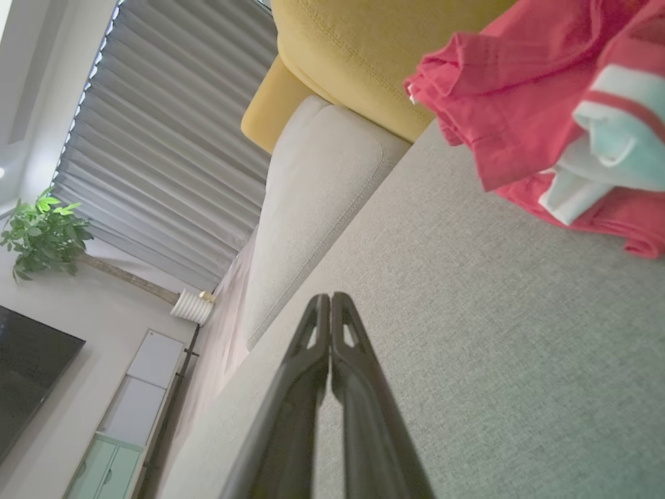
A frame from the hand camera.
What distance is point 526,441 from the camera at? -> around 0.14m
please estimate depth for point 214,248 -> around 4.16m
Tell me the distance from the viewpoint to point 283,82. -> around 2.64m
I want to know how far point 283,82 is from point 244,80. -> around 1.04m
Tell me whether point 244,80 is closer to the camera than point 648,396. -> no
